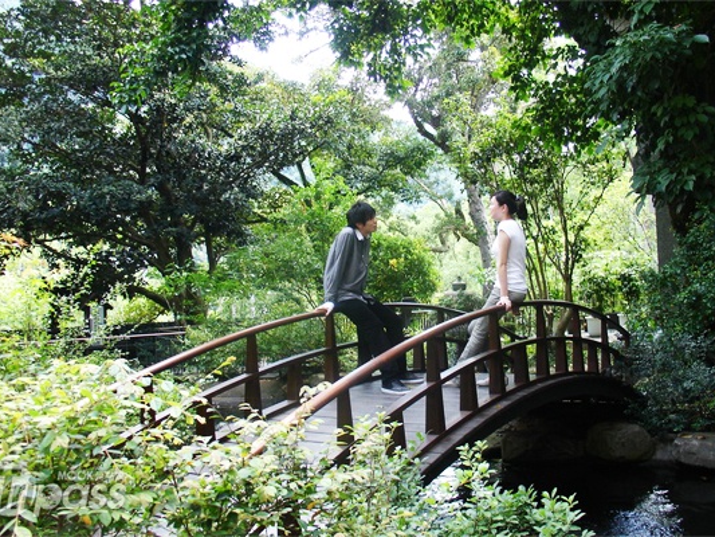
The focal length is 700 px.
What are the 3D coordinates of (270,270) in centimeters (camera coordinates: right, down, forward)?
(-141, 3, 1133)

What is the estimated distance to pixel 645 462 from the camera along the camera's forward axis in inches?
308

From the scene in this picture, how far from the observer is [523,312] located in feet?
43.3

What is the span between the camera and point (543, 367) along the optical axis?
7032 mm

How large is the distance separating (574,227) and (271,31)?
6767 millimetres

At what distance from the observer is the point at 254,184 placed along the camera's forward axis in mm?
14165

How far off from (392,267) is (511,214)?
695 cm

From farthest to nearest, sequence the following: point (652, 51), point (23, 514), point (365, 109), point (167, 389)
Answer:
point (365, 109) → point (652, 51) → point (167, 389) → point (23, 514)

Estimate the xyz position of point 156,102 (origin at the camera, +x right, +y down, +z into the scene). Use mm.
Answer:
(-3795, -3125, 13213)

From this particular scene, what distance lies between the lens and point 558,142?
1056cm

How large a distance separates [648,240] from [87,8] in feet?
53.7

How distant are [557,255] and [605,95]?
18.6 ft

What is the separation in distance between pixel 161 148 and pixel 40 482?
12096 mm

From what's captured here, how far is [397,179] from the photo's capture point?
51.0ft

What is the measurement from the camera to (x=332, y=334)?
6289mm

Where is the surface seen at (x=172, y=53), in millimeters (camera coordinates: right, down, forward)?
(-2440, -2839, 9232)

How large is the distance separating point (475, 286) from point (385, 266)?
16208mm

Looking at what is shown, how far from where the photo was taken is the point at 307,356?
20.2 ft

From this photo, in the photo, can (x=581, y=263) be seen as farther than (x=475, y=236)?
No

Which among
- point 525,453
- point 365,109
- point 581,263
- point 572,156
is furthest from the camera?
point 365,109

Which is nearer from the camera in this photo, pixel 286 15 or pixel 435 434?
pixel 435 434

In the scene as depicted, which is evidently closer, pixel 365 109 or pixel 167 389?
pixel 167 389

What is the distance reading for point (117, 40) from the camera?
43.7ft
